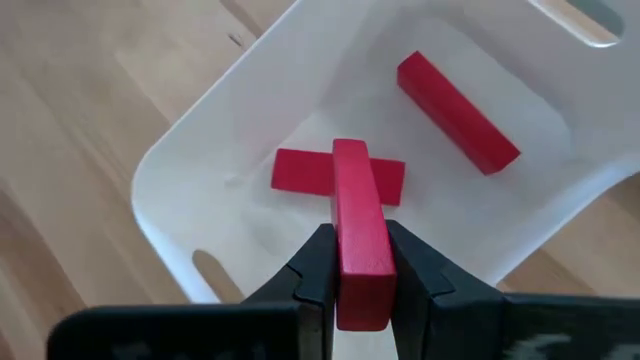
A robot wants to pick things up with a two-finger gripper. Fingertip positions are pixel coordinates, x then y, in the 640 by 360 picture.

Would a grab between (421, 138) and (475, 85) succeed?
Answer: Yes

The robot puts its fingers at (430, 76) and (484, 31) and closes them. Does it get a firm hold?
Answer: No

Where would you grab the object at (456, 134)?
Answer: [[424, 138], [478, 92]]

